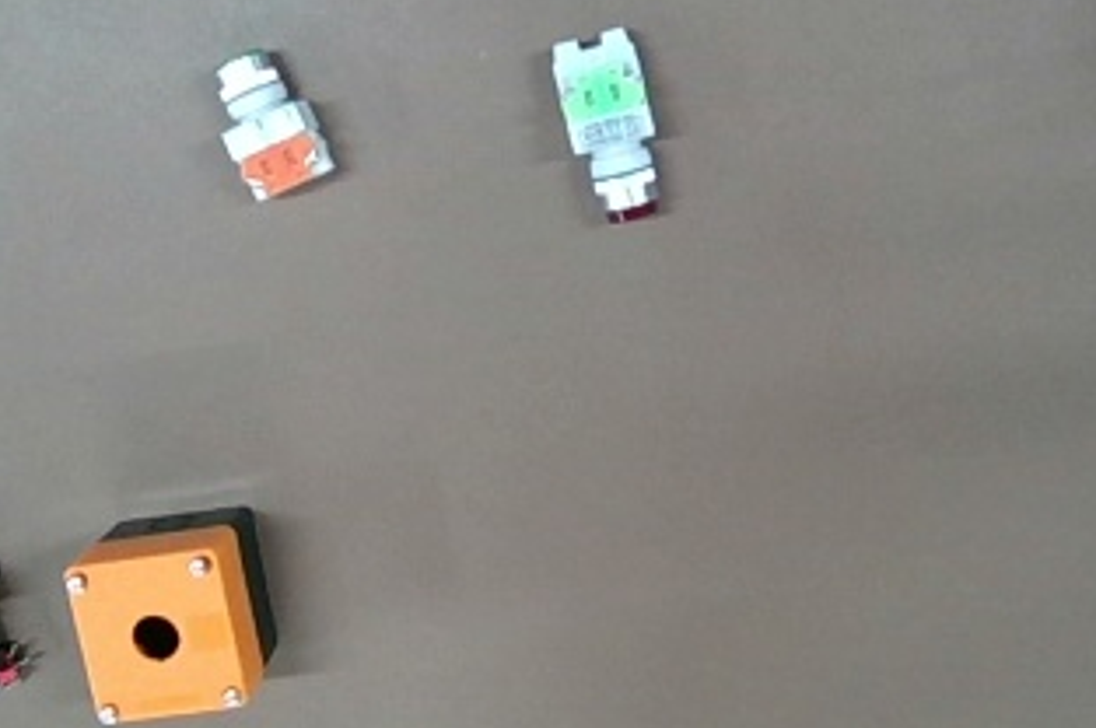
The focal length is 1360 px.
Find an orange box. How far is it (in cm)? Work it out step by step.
Pixel: (166, 596)
Opposite edges: (156, 520), (189, 713)
Apparent size = √((189 - 156)² + (713 - 520)²) = 196 px
Physical size ≈ 9.0 cm
Depth = focal length · physical size / apparent size = 1360 · 9.0 / 196 = 62.4 cm
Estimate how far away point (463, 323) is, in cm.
64.8
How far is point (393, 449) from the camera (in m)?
0.661
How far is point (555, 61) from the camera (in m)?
0.621
